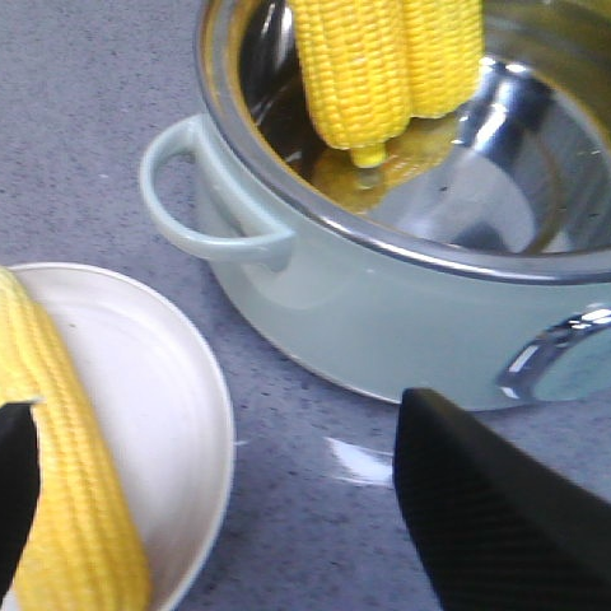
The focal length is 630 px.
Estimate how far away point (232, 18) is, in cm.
28.2
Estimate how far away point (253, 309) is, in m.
0.30
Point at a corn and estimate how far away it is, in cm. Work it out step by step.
Pixel: (348, 41)
Edges: (304, 86), (407, 75)
Size in the image = √((407 - 304)² + (86 - 75)²) = 104 px
Real size ≈ 4.8 cm
Depth = focal length × real size / size in the image = 630 × 4.8 / 104 = 29.1 cm
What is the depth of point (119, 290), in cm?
33.5
